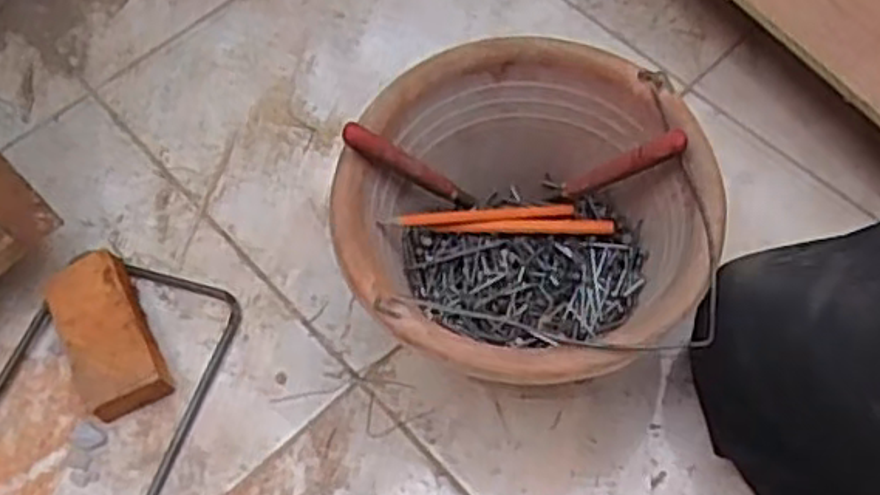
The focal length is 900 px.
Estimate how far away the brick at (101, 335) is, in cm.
69.9
